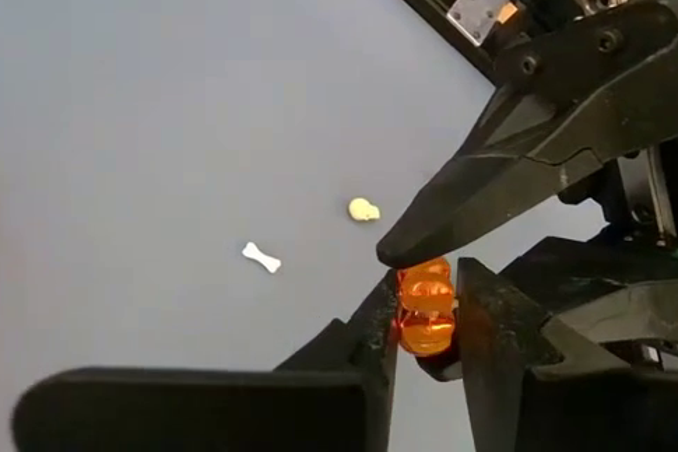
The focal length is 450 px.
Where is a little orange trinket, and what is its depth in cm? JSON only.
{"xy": [425, 308], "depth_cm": 9.3}
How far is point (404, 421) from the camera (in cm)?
30.4
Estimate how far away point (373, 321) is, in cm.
7.3
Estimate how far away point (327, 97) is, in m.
0.382
